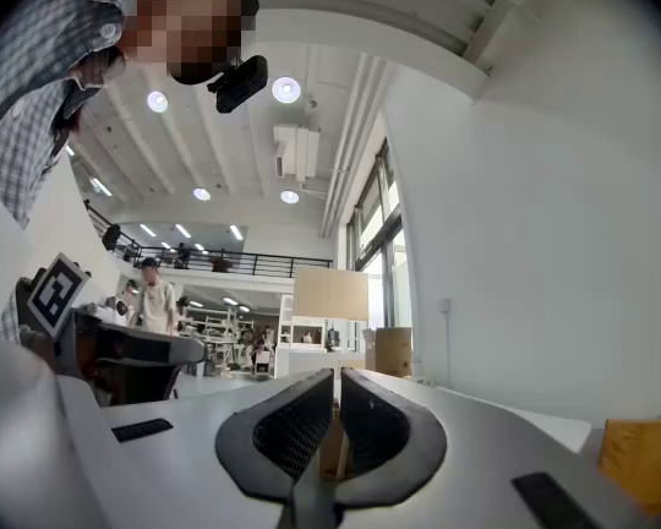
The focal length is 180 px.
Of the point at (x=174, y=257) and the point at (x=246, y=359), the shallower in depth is the point at (x=246, y=359).
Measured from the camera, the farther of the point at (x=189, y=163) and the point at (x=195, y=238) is the point at (x=195, y=238).
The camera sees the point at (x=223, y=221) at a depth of five hundred forty-nine centimetres.
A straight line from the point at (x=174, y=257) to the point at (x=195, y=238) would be one hundred two centimetres long.
